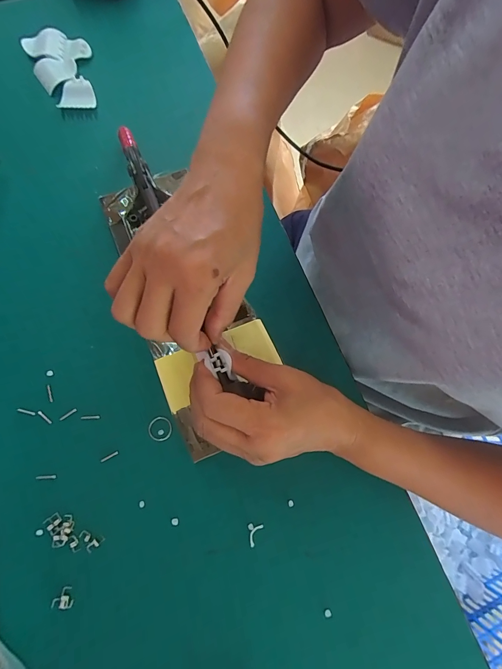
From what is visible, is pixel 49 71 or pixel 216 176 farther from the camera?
pixel 49 71

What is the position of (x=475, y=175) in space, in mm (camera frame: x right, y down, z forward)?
(116, -82, 173)

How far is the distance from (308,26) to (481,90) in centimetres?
16.6

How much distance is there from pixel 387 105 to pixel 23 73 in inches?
16.35

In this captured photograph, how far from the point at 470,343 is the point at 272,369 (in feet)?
0.436

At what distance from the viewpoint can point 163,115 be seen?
40.3 centimetres

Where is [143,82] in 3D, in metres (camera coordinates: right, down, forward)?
(-0.128, -0.299, 0.398)

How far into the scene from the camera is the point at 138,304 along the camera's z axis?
21.8cm

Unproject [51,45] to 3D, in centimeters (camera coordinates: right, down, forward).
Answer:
(-22.9, -33.1, 38.4)

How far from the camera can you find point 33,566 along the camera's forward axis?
269mm

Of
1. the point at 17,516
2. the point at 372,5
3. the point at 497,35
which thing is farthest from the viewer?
the point at 17,516

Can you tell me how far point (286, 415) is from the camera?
234 mm

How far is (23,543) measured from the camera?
0.273 m

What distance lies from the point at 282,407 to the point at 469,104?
0.202m

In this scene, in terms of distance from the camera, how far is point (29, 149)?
36.3cm

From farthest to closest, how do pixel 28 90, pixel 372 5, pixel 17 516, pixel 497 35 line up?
pixel 28 90
pixel 17 516
pixel 372 5
pixel 497 35

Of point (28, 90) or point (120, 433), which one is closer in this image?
point (120, 433)

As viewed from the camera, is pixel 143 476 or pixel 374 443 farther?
pixel 143 476

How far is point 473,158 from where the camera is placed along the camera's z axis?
17.2cm

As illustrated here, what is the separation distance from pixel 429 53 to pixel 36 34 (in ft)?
1.467

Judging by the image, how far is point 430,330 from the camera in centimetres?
20.7

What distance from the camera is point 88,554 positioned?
0.273 m

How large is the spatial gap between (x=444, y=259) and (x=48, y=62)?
0.468 m
